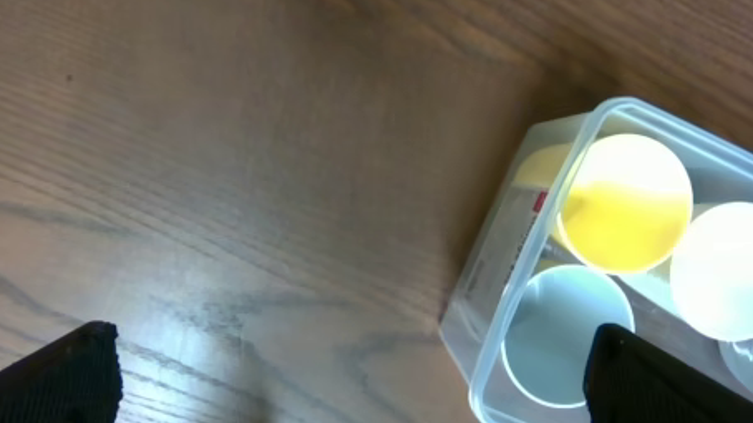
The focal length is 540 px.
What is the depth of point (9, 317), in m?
0.330
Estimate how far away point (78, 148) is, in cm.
33.2
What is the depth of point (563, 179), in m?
0.271
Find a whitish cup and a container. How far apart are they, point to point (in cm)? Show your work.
Whitish cup: pixel (571, 301), depth ≈ 30.3 cm
Container: pixel (733, 176), depth ≈ 31.3 cm
Gap across the image ≈ 12.2 cm
Depth gap = 31.3 − 30.3 = 1.0 cm
Straight-line distance = √(gap across the image² + depth gap²) = √(12.2² + 1.0²) = 12.2 cm
